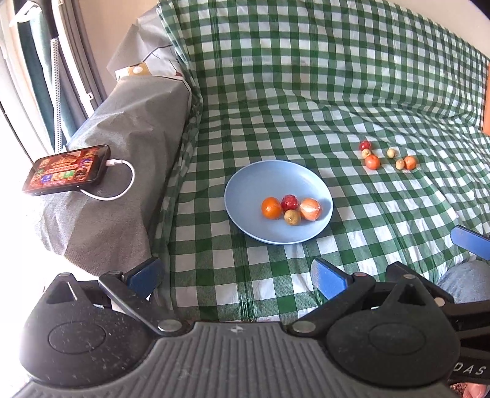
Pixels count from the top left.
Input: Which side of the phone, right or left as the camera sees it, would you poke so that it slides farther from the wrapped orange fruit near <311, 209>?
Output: right
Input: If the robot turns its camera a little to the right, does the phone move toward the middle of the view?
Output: no
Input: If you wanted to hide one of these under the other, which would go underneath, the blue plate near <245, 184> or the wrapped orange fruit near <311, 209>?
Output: the wrapped orange fruit
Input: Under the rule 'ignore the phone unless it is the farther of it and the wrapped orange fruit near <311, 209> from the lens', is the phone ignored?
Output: yes
